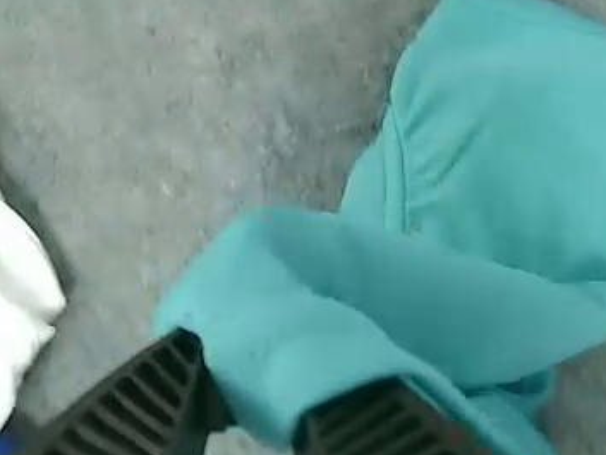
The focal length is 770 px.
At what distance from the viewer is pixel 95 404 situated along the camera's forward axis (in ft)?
0.339

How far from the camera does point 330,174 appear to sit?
0.992 ft

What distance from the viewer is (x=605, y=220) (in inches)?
10.16

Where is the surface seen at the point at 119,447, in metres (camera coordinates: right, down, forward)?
(-0.023, 0.027, 0.097)

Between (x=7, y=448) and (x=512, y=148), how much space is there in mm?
212

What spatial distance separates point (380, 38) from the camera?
1.007 ft

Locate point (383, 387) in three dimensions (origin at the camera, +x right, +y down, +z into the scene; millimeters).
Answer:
(11, 22, 108)

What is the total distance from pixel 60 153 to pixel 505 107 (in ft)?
0.580

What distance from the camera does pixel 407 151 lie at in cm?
27.4

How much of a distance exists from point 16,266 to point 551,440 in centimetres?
21.0

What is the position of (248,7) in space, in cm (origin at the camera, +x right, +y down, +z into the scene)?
(-2.3, -9.0, 31.6)

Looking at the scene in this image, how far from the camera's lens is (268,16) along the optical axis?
1.030ft

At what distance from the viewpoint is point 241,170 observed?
1.007ft

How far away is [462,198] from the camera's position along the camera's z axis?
0.266 meters

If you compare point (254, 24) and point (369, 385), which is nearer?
point (369, 385)

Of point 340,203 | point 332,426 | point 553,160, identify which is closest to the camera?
point 332,426

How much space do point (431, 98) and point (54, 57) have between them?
0.524 ft

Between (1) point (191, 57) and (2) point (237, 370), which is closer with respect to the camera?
(2) point (237, 370)

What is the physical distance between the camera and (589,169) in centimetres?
26.1

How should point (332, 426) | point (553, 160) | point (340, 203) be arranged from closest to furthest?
point (332, 426), point (553, 160), point (340, 203)

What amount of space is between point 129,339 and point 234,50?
4.83 inches

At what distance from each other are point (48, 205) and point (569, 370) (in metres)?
0.211

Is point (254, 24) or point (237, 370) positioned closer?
point (237, 370)
